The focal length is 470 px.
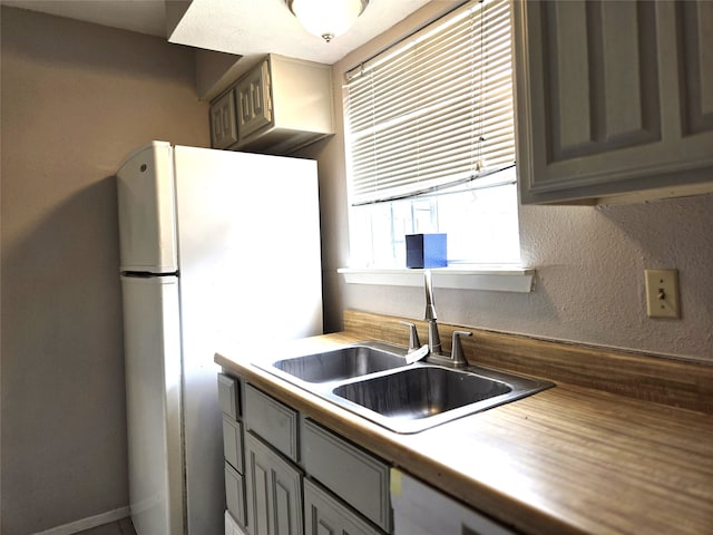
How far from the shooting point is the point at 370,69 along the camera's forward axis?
2.00 m

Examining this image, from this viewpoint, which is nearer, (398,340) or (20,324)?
(398,340)

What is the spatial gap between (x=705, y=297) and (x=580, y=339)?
31 centimetres

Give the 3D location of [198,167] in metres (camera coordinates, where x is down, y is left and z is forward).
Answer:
(-0.39, 0.62, 1.83)

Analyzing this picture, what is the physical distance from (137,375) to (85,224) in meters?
0.86

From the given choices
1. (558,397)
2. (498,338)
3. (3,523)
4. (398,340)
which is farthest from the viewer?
(3,523)

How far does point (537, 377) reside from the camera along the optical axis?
52.6 inches

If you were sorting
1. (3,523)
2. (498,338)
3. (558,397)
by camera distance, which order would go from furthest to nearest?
(3,523) → (498,338) → (558,397)

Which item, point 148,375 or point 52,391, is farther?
point 52,391

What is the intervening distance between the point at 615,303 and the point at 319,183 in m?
1.54

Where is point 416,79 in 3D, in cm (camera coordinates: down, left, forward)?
(-71, -23, 178)

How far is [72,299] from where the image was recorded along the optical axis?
2.37 metres

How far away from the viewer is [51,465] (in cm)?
230

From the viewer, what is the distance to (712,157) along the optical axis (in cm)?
70

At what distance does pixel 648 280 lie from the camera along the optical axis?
3.64 ft

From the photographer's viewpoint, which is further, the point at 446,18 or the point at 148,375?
the point at 148,375

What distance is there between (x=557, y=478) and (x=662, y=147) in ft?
1.85

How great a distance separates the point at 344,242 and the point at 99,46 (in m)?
1.67

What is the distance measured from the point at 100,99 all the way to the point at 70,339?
125 centimetres

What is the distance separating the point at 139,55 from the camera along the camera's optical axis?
100 inches

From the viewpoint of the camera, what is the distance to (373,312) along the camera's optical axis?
1998 millimetres

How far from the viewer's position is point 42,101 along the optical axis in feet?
7.59

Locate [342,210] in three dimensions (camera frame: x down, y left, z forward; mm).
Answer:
(-271, 66, 2211)
